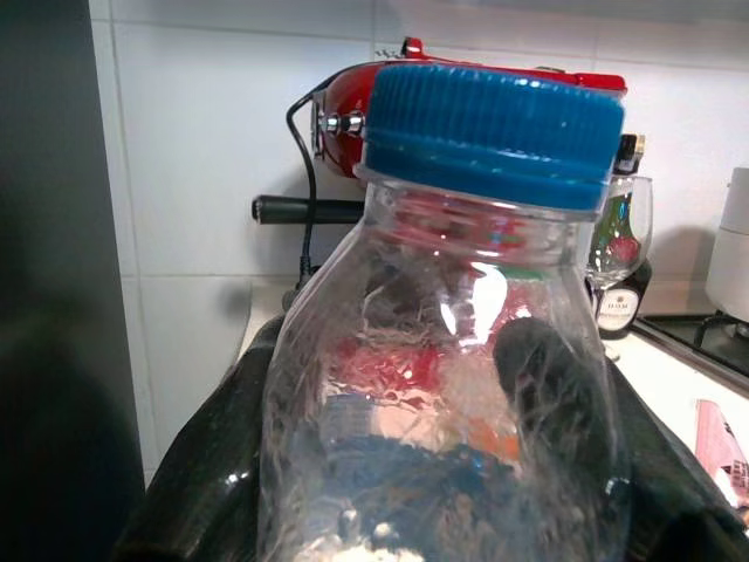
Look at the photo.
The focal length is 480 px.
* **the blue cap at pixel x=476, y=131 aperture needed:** 14 mm
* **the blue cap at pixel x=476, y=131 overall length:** 34 mm
